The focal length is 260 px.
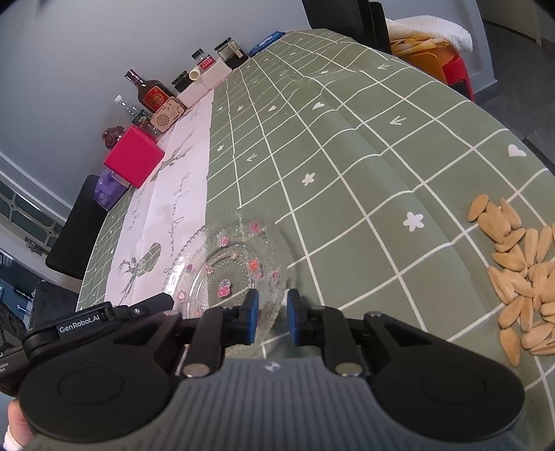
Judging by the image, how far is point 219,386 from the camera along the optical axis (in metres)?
0.050

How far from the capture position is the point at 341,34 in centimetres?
37.8

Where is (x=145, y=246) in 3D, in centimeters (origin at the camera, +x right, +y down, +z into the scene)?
(-19.8, 2.0, 36.9)

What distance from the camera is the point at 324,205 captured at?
0.194 m

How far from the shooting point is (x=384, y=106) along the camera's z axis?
0.207 meters

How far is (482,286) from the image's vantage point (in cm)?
9.9

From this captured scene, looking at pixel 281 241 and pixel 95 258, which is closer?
pixel 281 241

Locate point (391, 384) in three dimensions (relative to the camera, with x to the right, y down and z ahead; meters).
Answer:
(0.027, 0.035, 0.048)

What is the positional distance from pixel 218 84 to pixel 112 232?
1.699 feet

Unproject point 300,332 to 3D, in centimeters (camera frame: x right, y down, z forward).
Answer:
(1.0, 3.6, 9.0)

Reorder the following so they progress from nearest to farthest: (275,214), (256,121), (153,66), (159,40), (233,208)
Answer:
(275,214) → (233,208) → (256,121) → (159,40) → (153,66)

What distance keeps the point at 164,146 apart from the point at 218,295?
0.580 meters

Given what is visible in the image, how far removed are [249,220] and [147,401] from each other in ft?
0.648

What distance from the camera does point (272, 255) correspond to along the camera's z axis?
0.196 m

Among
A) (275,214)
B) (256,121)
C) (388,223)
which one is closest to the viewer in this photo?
(388,223)

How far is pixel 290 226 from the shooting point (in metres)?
0.206

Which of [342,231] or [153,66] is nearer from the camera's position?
[342,231]

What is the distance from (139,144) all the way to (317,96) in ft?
1.518

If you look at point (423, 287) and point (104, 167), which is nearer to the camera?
point (423, 287)

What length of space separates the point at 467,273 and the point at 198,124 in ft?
1.904

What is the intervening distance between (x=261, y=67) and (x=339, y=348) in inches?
24.02

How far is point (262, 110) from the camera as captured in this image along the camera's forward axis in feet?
1.185

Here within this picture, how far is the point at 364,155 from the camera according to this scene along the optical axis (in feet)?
0.631
